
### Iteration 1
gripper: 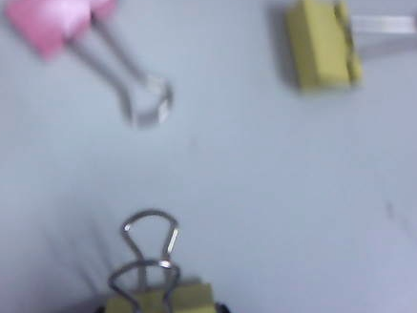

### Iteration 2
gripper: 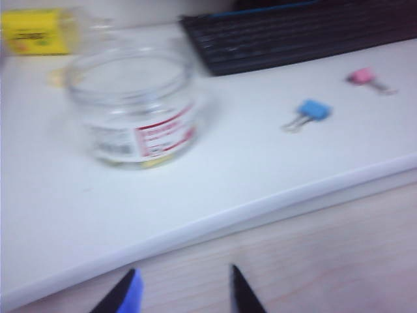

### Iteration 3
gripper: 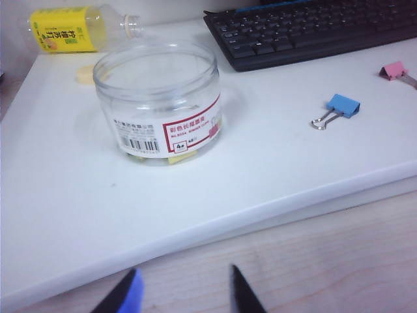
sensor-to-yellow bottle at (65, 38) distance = 17 inches
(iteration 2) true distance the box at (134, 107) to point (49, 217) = 4 inches
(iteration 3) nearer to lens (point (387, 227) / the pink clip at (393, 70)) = Point (387, 227)
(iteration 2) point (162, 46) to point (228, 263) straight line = 13 inches
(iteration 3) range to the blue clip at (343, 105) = 11 inches
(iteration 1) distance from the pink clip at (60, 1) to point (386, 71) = 3 inches
